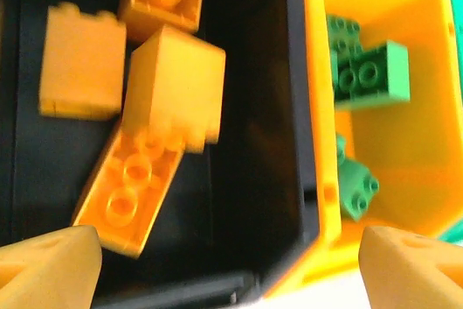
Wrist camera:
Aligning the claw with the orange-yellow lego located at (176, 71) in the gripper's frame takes 21 mm left and 27 mm up.
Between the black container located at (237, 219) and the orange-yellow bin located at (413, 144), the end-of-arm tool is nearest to the black container.
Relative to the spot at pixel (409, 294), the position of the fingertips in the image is higher.
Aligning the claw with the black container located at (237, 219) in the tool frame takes 4 mm right and 50 mm down.
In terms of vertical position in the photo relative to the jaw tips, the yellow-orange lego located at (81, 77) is further up.
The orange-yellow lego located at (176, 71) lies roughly 74 mm from the fingertips.
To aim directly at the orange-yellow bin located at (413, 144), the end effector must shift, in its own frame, down.
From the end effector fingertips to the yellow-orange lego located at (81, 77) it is 91 mm.
